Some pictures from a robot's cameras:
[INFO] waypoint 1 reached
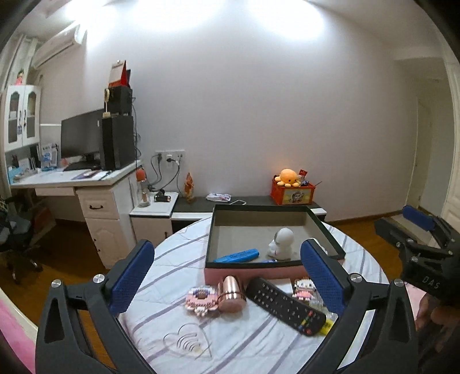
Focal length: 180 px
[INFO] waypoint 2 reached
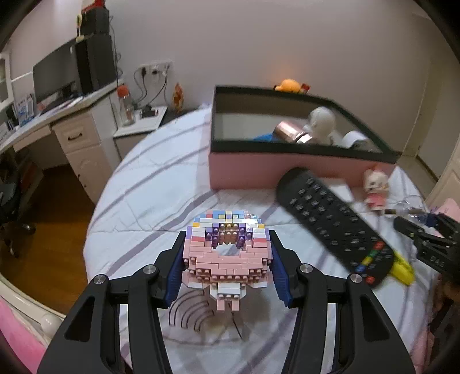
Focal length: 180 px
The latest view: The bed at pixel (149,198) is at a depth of seventeen centimetres.
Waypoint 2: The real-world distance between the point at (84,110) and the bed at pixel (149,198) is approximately eighty-two centimetres.
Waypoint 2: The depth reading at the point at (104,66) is sixty-seven centimetres.
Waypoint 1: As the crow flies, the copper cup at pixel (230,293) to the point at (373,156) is two hundred eighteen centimetres.
